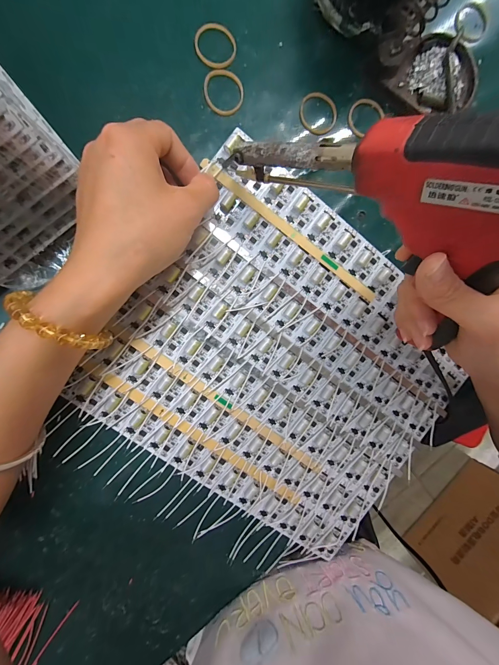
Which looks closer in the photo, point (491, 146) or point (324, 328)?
point (491, 146)

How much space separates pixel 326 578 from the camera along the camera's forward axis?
0.23 m

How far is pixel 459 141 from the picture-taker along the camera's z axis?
0.10 meters

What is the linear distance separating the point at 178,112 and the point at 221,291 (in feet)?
0.44

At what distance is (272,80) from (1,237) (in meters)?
0.23

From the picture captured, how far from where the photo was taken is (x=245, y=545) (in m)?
0.24

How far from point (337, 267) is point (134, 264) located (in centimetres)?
15.6

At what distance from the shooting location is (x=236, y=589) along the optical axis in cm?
23.8

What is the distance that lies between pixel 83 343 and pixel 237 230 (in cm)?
13.5

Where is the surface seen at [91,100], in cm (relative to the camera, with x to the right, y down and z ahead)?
(-11.1, -16.3, 18.9)

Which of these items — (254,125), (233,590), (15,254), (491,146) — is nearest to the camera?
(491,146)

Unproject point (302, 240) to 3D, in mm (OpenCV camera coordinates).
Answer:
(43, -74, 216)

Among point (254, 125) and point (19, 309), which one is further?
point (254, 125)

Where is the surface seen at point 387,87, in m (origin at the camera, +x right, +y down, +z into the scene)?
(0.110, -0.194, 0.213)

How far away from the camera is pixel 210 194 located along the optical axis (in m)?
0.17

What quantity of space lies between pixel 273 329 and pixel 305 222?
0.09 meters

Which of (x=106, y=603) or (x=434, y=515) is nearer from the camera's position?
(x=106, y=603)

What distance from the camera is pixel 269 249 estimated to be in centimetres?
21.5

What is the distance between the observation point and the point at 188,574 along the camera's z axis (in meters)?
0.23

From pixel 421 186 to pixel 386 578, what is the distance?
29.1cm

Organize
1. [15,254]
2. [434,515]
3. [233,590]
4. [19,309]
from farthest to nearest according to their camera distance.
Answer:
[434,515] > [233,590] > [15,254] > [19,309]

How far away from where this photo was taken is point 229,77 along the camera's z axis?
7.94 inches

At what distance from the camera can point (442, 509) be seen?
973mm
